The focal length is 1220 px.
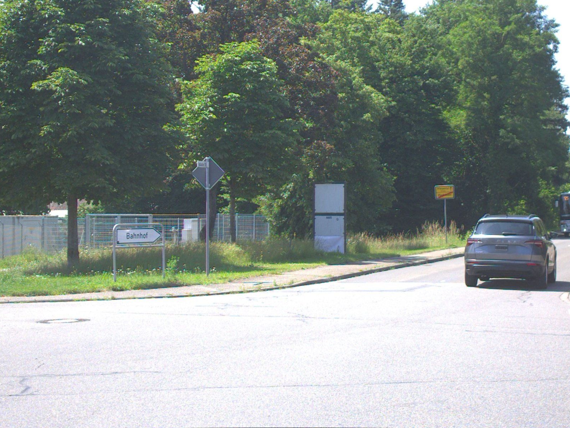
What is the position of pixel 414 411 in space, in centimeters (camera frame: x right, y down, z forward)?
(98, 147, 919)

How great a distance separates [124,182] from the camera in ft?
111

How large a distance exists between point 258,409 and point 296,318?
26.9 feet

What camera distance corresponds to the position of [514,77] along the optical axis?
79119 mm

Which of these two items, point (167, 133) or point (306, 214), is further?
point (306, 214)

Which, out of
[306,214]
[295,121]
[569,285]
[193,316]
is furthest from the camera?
[306,214]

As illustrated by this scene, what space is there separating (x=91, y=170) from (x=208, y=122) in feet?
20.0

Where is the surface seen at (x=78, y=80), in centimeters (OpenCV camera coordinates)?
(-540, -347, 3183)

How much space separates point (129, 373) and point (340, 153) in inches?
1450

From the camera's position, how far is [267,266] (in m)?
33.1

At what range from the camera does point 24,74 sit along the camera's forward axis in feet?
108

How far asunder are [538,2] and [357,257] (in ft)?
151

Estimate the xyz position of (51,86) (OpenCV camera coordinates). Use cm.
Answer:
(-608, -329, 3177)

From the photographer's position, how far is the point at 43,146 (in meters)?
32.3

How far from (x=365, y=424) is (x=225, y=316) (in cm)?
974

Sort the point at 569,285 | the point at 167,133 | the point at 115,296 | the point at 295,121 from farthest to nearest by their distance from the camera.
the point at 295,121 > the point at 167,133 > the point at 569,285 > the point at 115,296

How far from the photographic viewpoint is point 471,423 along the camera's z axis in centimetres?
871

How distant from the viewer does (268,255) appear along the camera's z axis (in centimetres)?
3674

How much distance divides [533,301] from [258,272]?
9.10 metres

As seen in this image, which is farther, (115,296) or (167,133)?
(167,133)

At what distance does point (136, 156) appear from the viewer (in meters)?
34.9

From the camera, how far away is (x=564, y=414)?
920cm

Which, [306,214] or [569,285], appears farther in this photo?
[306,214]
